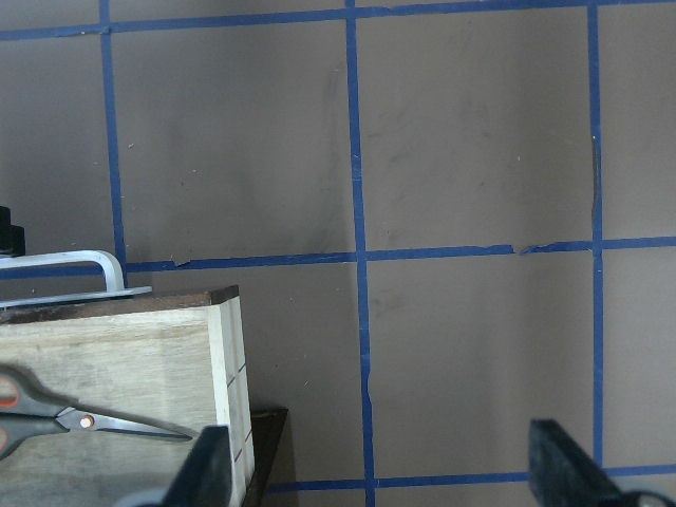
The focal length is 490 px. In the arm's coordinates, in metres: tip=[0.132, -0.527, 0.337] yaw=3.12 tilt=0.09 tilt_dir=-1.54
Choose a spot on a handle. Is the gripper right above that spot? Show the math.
Handle: pixel (17, 428)
Going straight down, the gripper lands at: (357, 308)
Error right in the image: about -0.264 m
Error up in the image: about -0.071 m
Image right, in the arm's axes = (cos(yaw), sin(yaw)) = (cos(3.12), sin(3.12)) = (-1.000, 0.022)
Image up, in the arm's axes = (-sin(yaw), cos(yaw)) = (-0.022, -1.000)
Move = error right * image right + error up * image up = -0.264 * (-1.000, 0.022) + (-0.071) * (-0.022, -1.000) = (0.266, 0.065) m
Target = tip + move = (0.132, -0.527) + (0.266, 0.065) = (0.398, -0.462) m
Length of the move = sqrt(0.266^2 + 0.065^2) = 0.274 m
Lined up (within 0.02 m)? 0.274 >= 0.02, so no
